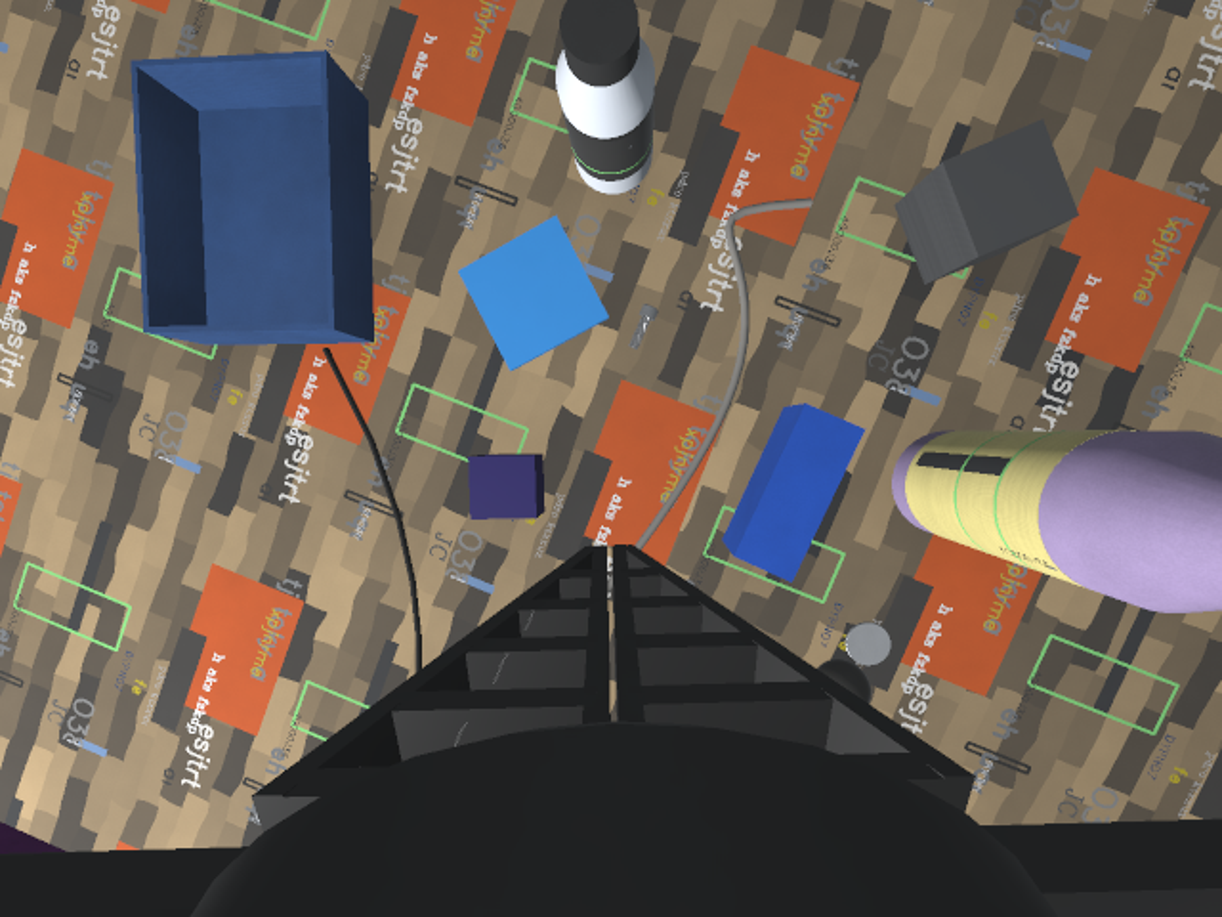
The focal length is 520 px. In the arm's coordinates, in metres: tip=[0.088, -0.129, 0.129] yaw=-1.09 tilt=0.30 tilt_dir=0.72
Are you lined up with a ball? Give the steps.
Ball: at (848, 677)
Where the gripper would land: (631, 488)
Error right in the picture ≈ 0.111 m
Error up in the picture ≈ -0.099 m
Picture right, in the arm's axes = (cos(yaw), sin(yaw)) = (cos(-1.09), sin(-1.09)) = (0.462, -0.887)
Picture up, in the arm's axes = (-sin(yaw), cos(yaw)) = (0.887, 0.462)
Move = error right × picture right + error up × picture up = 0.111 × (0.462, -0.887) + (-0.099) × (0.887, 0.462) = (-0.037, -0.144) m
Goal = tip + move = (0.088, -0.129) + (-0.037, -0.144) = (0.051, -0.273) m
Distance to move = √((-0.037)² + (-0.144)²) = 0.149 m
Lined up (within 0.02 m)? 0.149 ≥ 0.02, so no
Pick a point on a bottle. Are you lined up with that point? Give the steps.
Bottle: at (1079, 507)
Where the gripper would land: (631, 488)
Error right in the picture ≈ 0.145 m
Error up in the picture ≈ 0.005 m, ignoring height (the point only appears below the landing spot because of the viewpoint)
Picture right, in the arm's axes = (cos(yaw), sin(yaw)) = (cos(-1.09), sin(-1.09)) = (0.462, -0.887)
Picture up, in the arm's axes = (-sin(yaw), cos(yaw)) = (0.887, 0.462)
Move = error right × picture right + error up × picture up = 0.145 × (0.462, -0.887) + 0.005 × (0.887, 0.462) = (0.071, -0.126) m
Goal = tip + move = (0.088, -0.129) + (0.071, -0.126) = (0.159, -0.255) m
Distance to move = √(0.071² + (-0.126)²) = 0.145 m
Lined up (within 0.02 m)? 0.145 ≥ 0.02, so no
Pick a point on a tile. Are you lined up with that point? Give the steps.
Tile: at (533, 293)
Where the gripper would land: (631, 488)
Error right in the picture ≈ -0.053 m
Error up in the picture ≈ 0.110 m
Picture right, in the arm's axes = (cos(yaw), sin(yaw)) = (cos(-1.09), sin(-1.09)) = (0.462, -0.887)
Picture up, in the arm's axes = (-sin(yaw), cos(yaw)) = (0.887, 0.462)
Move = error right × picture right + error up × picture up = -0.053 × (0.462, -0.887) + 0.110 × (0.887, 0.462) = (0.073, 0.098) m
Goal = tip + move = (0.088, -0.129) + (0.073, 0.098) = (0.161, -0.031) m
Distance to move = √(0.073² + 0.098²) = 0.122 m
Lined up (within 0.02 m)? 0.122 ≥ 0.02, so no
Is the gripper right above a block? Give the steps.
Block: at (506, 486)
Where the gripper would land: (631, 488)
Error right in the picture ≈ -0.066 m
Error up in the picture ≈ 0.004 m
Picture right, in the arm's axes = (cos(yaw), sin(yaw)) = (cos(-1.09), sin(-1.09)) = (0.462, -0.887)
Picture up, in the arm's axes = (-sin(yaw), cos(yaw)) = (0.887, 0.462)
Move = error right × picture right + error up × picture up = -0.066 × (0.462, -0.887) + 0.004 × (0.887, 0.462) = (-0.027, 0.060) m
Goal = tip + move = (0.088, -0.129) + (-0.027, 0.060) = (0.061, -0.069) m
Distance to move = √((-0.027)² + 0.060²) = 0.066 m
Lined up (within 0.02 m)? 0.066 ≥ 0.02, so no
